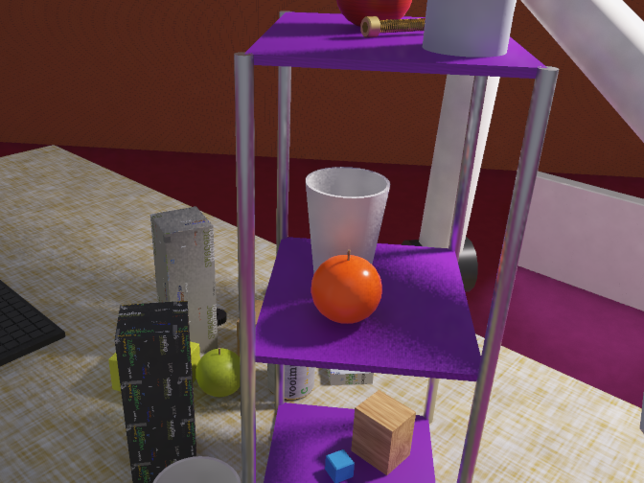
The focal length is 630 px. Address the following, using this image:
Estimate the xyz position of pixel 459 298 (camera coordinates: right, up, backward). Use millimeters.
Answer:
(136, -56, -630)

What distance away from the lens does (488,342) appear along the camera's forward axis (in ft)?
1.650

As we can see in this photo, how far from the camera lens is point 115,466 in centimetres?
74.2

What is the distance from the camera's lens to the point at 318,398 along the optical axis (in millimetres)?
868

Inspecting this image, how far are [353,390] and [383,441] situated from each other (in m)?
0.162

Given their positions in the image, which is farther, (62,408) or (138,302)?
(138,302)

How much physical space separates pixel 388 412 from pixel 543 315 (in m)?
1.689

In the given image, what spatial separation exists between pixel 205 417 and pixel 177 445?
0.406 feet

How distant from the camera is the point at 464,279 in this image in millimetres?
930

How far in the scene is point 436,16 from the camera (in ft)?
1.440

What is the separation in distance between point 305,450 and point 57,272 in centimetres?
62.1

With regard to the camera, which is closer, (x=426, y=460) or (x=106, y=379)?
(x=426, y=460)

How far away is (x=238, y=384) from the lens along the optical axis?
0.843 meters

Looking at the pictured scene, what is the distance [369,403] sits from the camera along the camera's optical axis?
751mm

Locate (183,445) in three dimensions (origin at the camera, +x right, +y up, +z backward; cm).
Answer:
(-15.5, -22.8, -70.1)

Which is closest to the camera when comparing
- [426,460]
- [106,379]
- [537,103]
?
[537,103]

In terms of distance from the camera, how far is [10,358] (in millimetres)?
899

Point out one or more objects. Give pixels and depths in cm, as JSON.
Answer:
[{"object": "block", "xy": [382, 431], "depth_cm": 72.3}, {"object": "bolt", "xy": [389, 26], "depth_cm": 49.8}]
